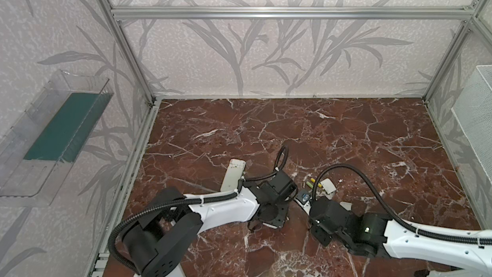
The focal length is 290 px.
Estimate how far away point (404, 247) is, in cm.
53.8
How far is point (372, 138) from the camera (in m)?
1.12
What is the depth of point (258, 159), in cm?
106.3
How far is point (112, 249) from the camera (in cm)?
45.6
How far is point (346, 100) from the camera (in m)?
1.25
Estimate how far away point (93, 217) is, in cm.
91.7
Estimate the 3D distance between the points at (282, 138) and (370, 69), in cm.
46.6
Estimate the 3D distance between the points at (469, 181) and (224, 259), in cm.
88.0
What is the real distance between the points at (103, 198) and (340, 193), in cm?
78.6
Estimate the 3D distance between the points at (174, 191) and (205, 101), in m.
0.78
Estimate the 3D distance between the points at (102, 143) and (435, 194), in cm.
112.4
